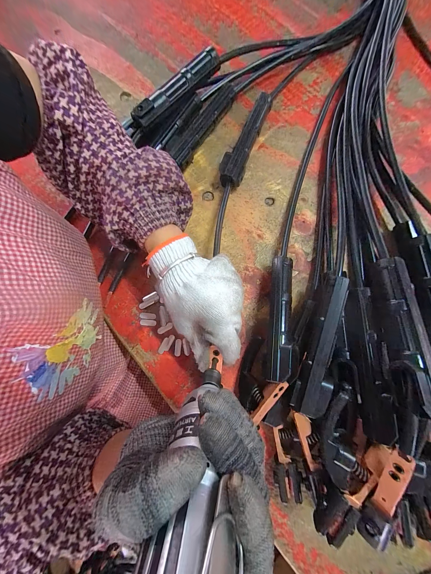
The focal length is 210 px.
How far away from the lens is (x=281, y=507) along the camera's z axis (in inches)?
10.03

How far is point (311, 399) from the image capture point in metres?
0.224

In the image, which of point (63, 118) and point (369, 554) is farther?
point (369, 554)

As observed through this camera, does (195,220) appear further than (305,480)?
Yes

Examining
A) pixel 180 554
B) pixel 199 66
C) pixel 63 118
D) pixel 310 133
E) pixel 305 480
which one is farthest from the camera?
pixel 310 133

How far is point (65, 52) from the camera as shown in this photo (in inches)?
7.48

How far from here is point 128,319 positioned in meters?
0.302

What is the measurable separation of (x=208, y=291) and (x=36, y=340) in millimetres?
156

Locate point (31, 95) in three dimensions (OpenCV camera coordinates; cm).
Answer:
(-16.0, -16.6, 18.6)

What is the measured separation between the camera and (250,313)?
299 mm

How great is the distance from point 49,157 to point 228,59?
0.319 meters

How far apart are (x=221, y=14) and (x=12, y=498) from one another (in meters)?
0.743

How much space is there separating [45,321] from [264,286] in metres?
0.249

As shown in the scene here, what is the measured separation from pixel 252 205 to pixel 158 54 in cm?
35.3

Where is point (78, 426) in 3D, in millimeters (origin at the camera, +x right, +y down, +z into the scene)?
(-140, 143, 220)

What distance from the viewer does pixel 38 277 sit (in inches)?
7.38

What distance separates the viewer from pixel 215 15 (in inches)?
15.50

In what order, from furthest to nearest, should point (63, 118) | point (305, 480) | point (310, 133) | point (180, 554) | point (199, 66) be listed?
point (310, 133) > point (199, 66) > point (305, 480) > point (63, 118) > point (180, 554)

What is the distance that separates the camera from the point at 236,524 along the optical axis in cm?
9.2

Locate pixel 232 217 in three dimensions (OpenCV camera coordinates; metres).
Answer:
(0.026, -0.107, 0.328)

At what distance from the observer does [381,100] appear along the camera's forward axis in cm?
34.8

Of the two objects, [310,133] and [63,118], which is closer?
[63,118]

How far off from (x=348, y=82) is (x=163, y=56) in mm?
331
